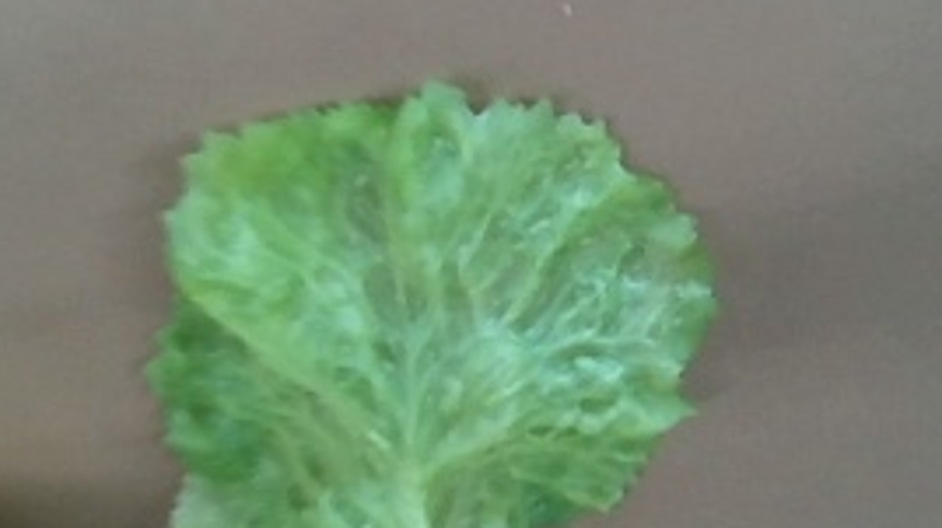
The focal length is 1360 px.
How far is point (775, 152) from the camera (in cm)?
27.8
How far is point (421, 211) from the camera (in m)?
0.27
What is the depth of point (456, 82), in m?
0.27
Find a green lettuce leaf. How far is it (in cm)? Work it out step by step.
Position in the image: (439, 319)
Edge pixels: (160, 397), (608, 509)
Apparent span = √((608 − 160)² + (509 − 397)²) = 462 px
Physical span ≈ 10.2 cm
Distance from the camera = focal length × physical span ÷ apparent span = 1360 × 10.2 ÷ 462 = 30.0 cm
